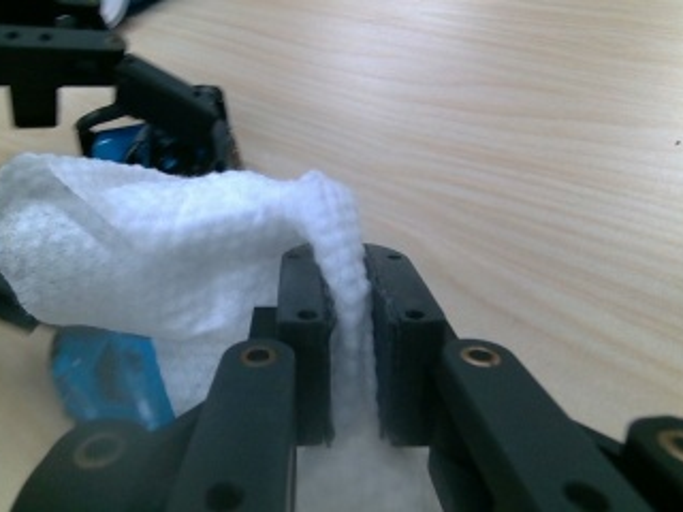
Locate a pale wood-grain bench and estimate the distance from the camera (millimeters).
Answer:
(541, 161), 201 millimeters

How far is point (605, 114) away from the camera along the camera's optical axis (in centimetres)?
21.3

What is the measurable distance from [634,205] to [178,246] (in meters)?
0.169

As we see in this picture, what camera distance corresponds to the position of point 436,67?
24.7 centimetres

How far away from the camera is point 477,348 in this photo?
0.067m

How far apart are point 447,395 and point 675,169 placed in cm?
18.0

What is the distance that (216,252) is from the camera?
9.4 centimetres

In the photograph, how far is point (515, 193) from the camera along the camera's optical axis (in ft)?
0.629

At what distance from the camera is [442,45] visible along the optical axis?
25.7 cm

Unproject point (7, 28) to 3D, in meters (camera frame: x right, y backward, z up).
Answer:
(-0.112, -0.145, 0.077)

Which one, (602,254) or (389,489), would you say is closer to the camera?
(389,489)

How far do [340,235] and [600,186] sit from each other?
0.147 m

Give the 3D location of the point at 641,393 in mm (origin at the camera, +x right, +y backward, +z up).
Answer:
(87, -143, -40)

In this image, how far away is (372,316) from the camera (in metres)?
0.081

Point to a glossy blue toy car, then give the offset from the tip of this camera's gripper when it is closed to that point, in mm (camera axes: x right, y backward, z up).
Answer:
[109,378], offset (-70, -23, -31)

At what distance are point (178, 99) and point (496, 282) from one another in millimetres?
135

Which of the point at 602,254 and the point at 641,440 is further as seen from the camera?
the point at 602,254

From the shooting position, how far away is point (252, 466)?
0.147ft

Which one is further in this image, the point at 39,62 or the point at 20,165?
the point at 39,62
